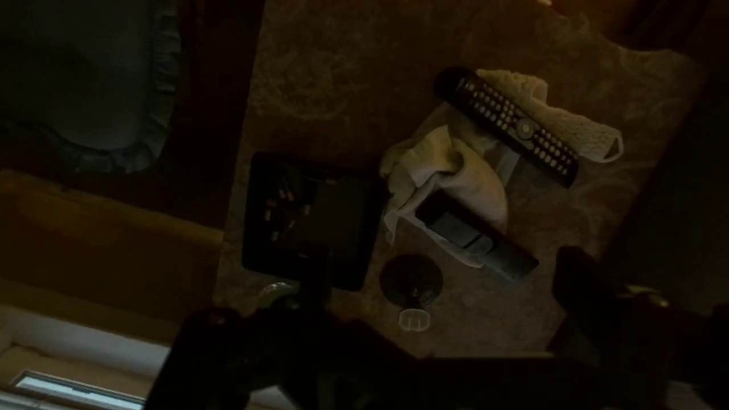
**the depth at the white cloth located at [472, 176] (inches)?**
About 19.2 in

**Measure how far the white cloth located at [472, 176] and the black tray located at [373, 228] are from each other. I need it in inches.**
About 5.7 in

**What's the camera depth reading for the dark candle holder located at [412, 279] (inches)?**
About 24.1 in

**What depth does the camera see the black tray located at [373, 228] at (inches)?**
About 21.7 in

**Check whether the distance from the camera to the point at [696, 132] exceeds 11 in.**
Yes

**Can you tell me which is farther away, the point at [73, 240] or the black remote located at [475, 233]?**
The point at [73, 240]

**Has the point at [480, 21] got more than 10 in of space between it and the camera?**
Yes

